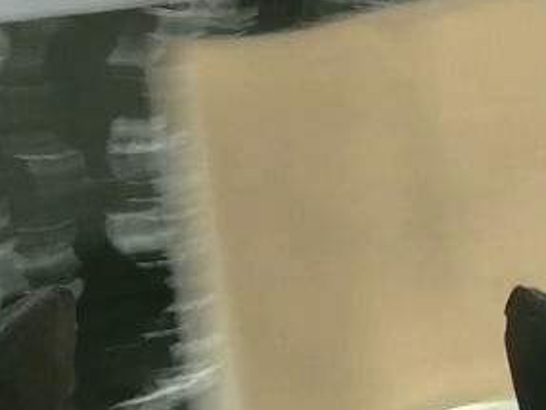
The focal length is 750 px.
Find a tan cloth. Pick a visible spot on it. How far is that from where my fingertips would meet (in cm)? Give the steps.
Where the fingertips would meet: pixel (288, 305), depth ≈ 14.9 cm
Tan cloth: pixel (410, 159), depth ≈ 40.8 cm
Ahead = object depth - fingertip depth = 40.8 - 14.9 = 25.9 cm
Right of the fingertips ≈ 6.3 cm
Down from the fingertips ≈ -4.5 cm
Straight-line distance = sqrt(ahead^2 + right^2 + down^2) = sqrt(25.9^2 + 6.3^2 + (-4.5)^2) = 27.0 cm
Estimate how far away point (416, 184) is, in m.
0.41
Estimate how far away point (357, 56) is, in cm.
41.9
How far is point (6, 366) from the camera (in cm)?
11.4
